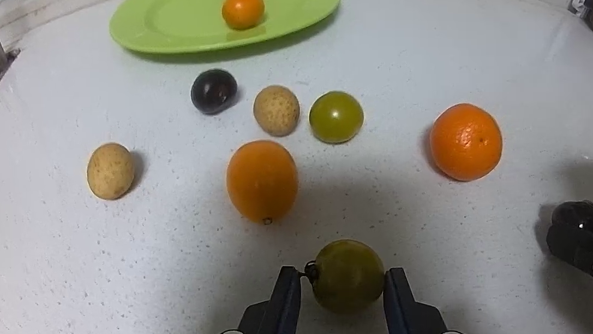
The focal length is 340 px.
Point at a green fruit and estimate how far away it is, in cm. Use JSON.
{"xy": [346, 275], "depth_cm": 11.1}
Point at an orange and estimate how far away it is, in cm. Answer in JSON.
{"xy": [465, 135], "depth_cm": 15.4}
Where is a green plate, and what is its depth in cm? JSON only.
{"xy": [171, 16], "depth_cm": 25.0}
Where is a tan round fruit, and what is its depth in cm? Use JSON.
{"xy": [110, 167], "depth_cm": 13.3}
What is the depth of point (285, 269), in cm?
11.4
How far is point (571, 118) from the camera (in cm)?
23.7
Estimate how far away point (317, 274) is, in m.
0.114
